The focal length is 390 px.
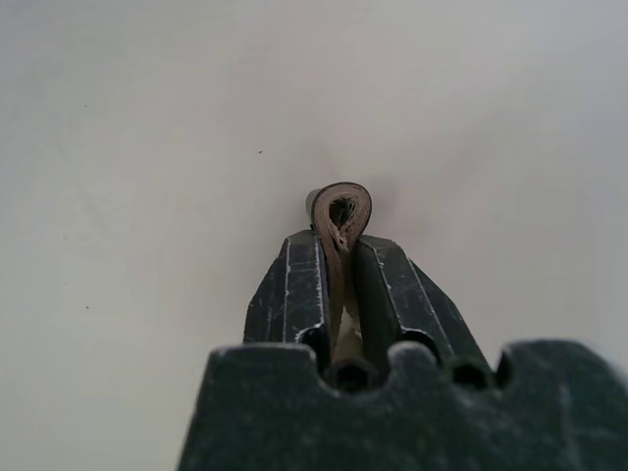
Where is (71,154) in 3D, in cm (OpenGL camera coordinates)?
(-7.1, 2.3, -11.3)

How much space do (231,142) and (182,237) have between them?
1.24 inches

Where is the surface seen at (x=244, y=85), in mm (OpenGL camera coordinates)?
(-20, 43, -114)

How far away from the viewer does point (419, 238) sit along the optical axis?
0.375ft

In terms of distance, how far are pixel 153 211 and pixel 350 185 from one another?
0.192 feet

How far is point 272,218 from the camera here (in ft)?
0.370

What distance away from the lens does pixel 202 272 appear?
0.114m

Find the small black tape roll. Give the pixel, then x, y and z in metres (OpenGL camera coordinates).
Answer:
(340, 209), at (0.008, 0.007, -0.107)

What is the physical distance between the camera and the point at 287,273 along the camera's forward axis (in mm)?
75

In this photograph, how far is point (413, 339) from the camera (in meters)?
0.064

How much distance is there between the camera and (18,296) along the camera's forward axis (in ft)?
0.370

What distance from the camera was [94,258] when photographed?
11.5 centimetres

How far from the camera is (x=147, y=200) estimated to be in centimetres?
11.5

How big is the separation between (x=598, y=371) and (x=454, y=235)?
6.3 centimetres
